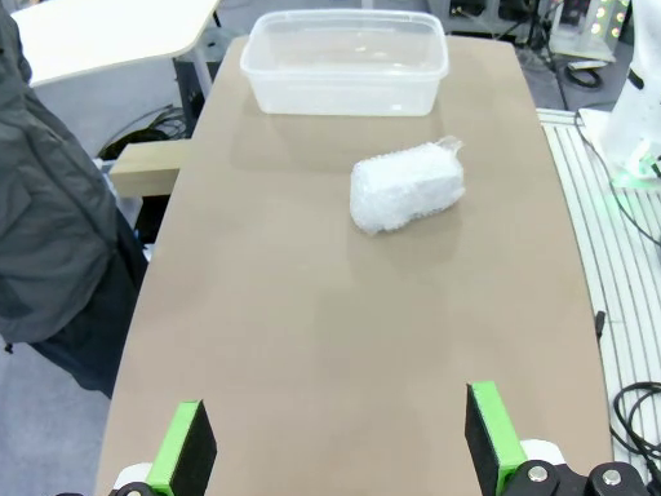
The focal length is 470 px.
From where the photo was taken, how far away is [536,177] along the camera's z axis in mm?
676

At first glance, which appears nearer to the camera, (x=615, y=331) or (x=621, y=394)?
(x=621, y=394)

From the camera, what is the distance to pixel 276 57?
845mm

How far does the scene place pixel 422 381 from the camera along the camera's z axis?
0.510 metres

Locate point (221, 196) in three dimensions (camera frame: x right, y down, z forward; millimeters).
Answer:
(-161, -76, 680)

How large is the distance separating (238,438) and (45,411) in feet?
4.352

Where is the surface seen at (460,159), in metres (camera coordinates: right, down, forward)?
(0.200, -0.138, 0.702)

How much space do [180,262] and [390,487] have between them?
0.395 m

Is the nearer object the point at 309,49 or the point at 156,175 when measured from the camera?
the point at 309,49

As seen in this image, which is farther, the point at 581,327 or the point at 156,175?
the point at 156,175

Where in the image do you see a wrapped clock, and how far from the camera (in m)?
[407,187], 0.576 m

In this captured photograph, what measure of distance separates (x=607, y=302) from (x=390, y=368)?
1.440ft

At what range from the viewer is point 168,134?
2075 mm

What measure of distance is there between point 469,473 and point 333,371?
0.629 feet

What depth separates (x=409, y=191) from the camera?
0.577 m

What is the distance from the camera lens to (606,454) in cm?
43.9

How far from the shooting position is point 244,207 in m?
0.667

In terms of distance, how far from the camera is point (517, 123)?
74.6cm
